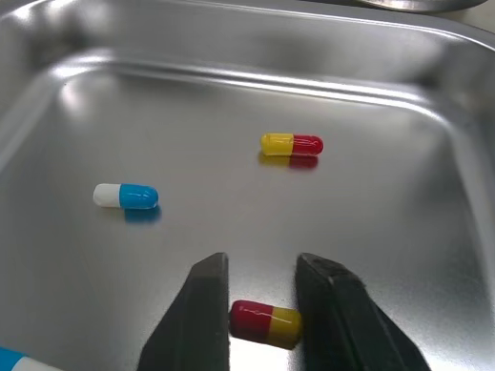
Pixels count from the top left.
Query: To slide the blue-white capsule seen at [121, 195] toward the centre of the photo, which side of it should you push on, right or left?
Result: left
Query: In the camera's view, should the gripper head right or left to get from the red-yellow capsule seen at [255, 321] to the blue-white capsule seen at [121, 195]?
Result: left
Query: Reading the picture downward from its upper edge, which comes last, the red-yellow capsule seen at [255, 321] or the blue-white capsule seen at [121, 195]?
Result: the red-yellow capsule
